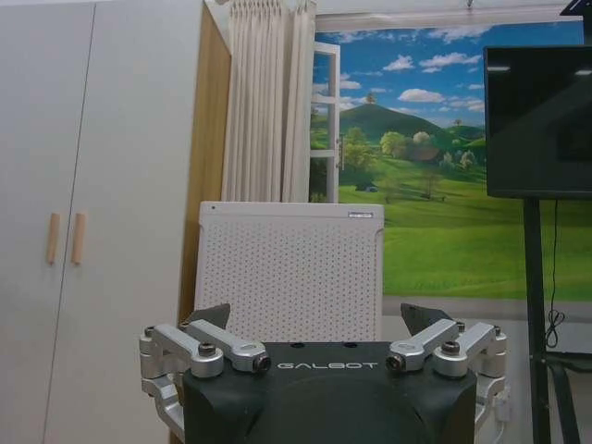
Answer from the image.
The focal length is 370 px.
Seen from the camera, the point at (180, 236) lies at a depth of 1.1 m.
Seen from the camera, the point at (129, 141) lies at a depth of 1.2 m.
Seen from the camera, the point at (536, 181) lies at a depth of 1.3 m.
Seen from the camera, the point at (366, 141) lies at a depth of 1.6 m.
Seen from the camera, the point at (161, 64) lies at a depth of 1.2 m.
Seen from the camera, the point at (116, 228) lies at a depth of 1.2 m.
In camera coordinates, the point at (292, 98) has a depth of 1.5 m.
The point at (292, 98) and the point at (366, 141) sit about 0.4 m from each other.
